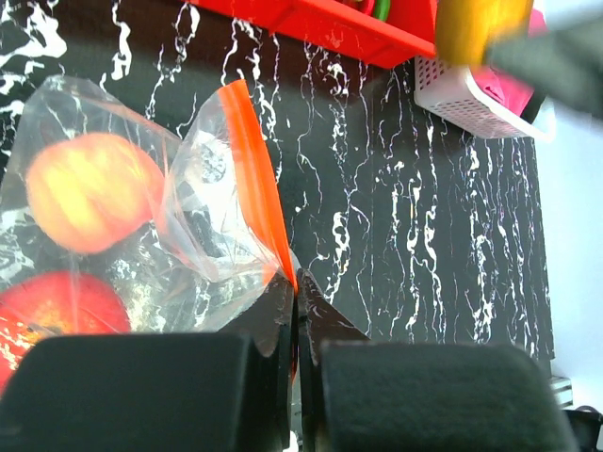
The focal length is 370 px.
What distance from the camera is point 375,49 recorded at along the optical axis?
1.448ft

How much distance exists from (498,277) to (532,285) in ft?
0.43

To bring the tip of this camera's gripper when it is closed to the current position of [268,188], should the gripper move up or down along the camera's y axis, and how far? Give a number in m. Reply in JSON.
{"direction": "up", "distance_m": 0.034}

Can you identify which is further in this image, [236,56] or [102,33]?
[236,56]

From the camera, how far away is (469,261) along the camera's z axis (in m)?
0.58

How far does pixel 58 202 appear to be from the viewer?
0.24 m

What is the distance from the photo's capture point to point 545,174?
0.80 m

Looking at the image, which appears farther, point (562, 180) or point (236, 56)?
point (562, 180)

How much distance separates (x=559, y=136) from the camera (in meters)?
0.80

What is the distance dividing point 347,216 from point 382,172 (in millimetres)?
91

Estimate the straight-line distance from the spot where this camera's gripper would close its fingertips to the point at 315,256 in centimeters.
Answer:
24.8

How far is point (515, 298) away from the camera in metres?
0.65

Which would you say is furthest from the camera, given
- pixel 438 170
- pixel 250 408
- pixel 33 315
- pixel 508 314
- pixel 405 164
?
pixel 508 314

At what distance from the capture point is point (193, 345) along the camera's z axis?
0.03m

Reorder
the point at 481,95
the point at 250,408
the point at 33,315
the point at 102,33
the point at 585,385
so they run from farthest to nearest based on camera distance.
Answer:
the point at 585,385 → the point at 481,95 → the point at 102,33 → the point at 33,315 → the point at 250,408

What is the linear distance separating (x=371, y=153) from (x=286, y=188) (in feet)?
0.48

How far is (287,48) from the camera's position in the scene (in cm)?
41.2

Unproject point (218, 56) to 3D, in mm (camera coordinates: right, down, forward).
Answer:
(-83, -170, 357)

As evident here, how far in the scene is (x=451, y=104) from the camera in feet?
1.67

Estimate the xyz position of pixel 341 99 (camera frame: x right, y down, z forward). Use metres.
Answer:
(0.048, -0.161, 0.453)

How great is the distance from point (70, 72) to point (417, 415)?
1.116 ft

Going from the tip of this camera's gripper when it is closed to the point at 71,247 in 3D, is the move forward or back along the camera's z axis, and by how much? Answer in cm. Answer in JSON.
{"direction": "forward", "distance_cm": 9.0}

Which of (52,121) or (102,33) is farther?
(102,33)

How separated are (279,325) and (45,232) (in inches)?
8.54

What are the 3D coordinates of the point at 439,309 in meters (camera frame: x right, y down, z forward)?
(0.192, 0.112, 0.515)

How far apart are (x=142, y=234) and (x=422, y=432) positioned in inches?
10.52

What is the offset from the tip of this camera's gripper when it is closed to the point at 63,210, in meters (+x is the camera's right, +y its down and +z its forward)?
(-0.154, -0.032, 0.088)
